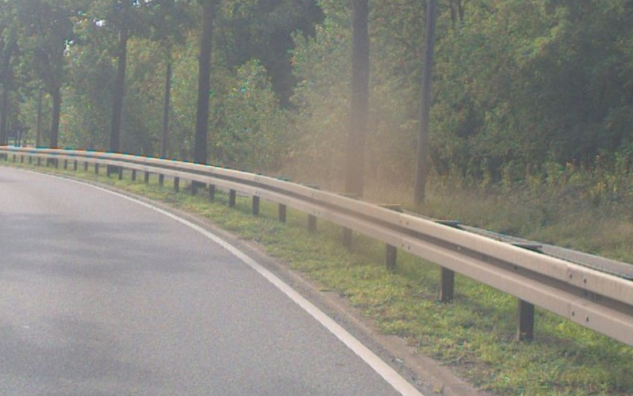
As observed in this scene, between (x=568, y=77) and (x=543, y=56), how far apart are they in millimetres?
873

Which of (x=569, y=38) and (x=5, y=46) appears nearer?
(x=569, y=38)

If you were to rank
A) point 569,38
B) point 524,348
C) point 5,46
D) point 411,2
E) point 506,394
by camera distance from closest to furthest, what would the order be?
point 506,394 < point 524,348 < point 569,38 < point 411,2 < point 5,46

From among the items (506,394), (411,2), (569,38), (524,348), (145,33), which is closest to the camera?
(506,394)

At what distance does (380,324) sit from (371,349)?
690 millimetres

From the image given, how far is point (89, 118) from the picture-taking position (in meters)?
68.6

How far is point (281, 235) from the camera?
54.2ft

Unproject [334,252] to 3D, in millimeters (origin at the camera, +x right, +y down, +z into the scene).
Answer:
(192, 581, 14595)

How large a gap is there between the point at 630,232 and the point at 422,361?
9541mm

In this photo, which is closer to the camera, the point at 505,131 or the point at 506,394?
the point at 506,394

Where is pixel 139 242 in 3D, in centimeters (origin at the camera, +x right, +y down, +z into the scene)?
(-233, 56, 1713)

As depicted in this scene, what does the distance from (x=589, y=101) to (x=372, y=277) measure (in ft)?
77.2

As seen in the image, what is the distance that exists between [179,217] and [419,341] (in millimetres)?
12678

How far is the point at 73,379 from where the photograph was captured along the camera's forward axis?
315 inches

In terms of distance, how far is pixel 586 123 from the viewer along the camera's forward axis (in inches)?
1352

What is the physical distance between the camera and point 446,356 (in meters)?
8.65

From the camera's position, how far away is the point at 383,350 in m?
9.13

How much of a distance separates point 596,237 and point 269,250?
4758 millimetres

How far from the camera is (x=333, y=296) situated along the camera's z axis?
11.5m

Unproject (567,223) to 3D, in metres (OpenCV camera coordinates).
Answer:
(3.69, 0.35, 19.65)

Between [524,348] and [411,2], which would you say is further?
[411,2]

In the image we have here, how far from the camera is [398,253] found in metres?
13.3

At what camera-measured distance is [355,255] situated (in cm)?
1416
